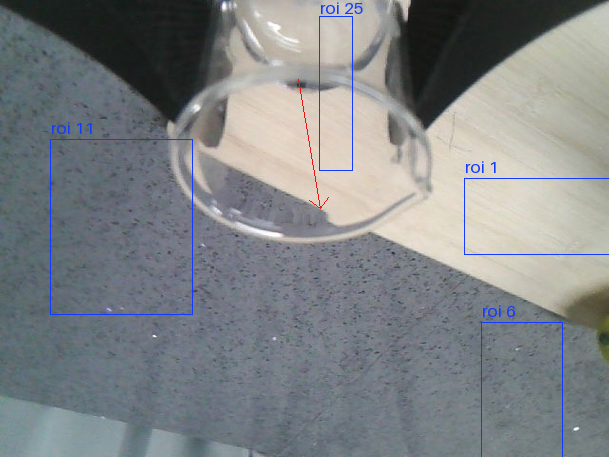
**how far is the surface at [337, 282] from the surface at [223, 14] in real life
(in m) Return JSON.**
{"result_m": 0.240}

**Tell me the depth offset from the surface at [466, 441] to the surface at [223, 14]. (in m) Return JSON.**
{"result_m": -0.382}

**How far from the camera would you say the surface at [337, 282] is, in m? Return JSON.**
{"result_m": 0.334}

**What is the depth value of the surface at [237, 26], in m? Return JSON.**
{"result_m": 0.090}

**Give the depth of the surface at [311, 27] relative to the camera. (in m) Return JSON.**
{"result_m": 0.091}

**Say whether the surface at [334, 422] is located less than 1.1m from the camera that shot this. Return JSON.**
{"result": true}

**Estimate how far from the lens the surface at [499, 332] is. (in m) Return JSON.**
{"result_m": 0.372}

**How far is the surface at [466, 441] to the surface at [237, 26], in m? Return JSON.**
{"result_m": 0.515}

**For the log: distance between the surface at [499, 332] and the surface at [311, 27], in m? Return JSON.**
{"result_m": 0.341}

